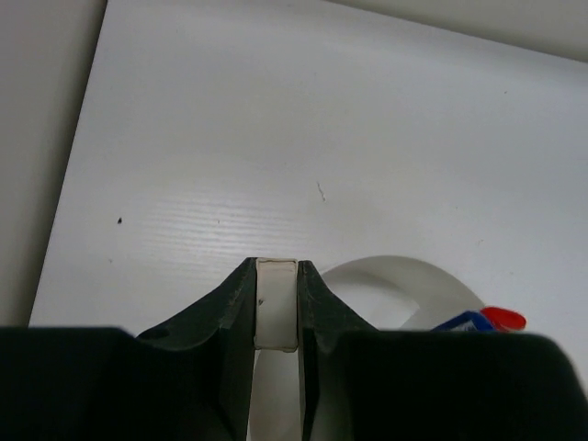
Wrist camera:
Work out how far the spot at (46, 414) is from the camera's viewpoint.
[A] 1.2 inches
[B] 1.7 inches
A
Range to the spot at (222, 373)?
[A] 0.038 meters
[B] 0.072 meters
B
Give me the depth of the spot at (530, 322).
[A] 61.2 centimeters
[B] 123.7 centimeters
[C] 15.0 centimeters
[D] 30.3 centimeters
D
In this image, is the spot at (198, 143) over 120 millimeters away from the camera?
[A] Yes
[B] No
A
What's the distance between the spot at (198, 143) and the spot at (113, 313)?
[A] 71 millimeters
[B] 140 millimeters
B
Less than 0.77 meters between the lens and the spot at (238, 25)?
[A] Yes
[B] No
A
